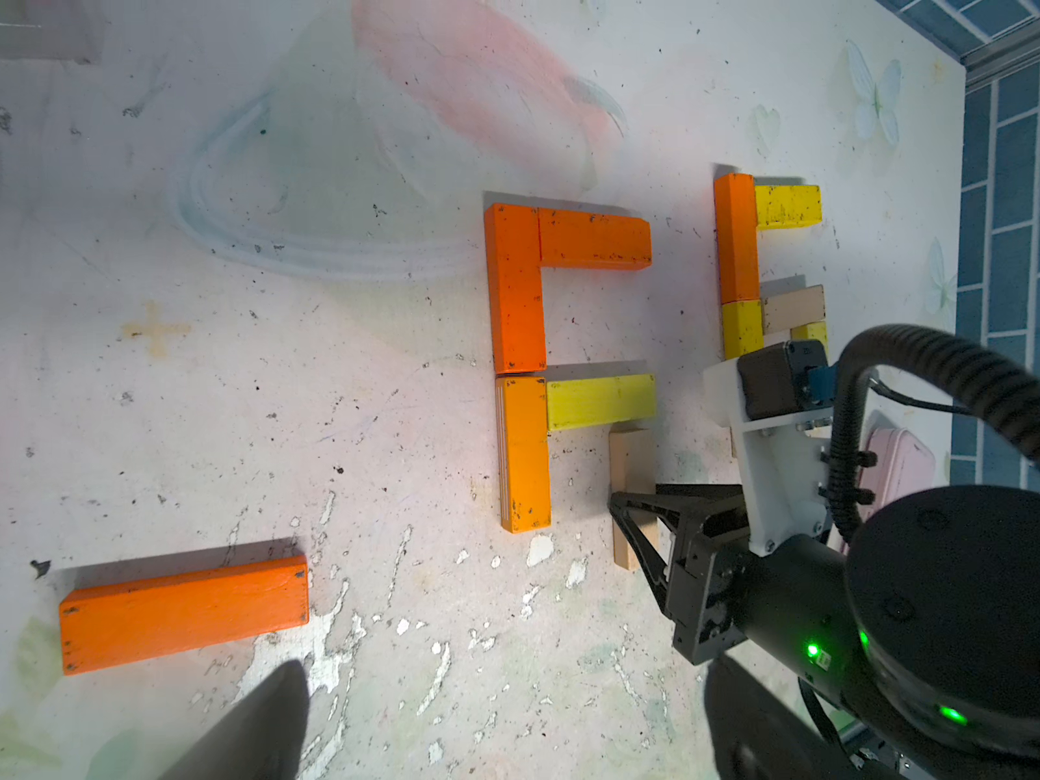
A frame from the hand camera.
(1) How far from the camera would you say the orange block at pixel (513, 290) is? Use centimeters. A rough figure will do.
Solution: 25
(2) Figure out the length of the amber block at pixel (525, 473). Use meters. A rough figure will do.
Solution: 0.09
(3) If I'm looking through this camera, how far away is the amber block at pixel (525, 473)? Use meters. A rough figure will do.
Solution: 0.26
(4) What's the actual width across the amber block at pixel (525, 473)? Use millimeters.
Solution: 32
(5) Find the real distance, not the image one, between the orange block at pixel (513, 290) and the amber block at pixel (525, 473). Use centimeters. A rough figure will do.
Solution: 10
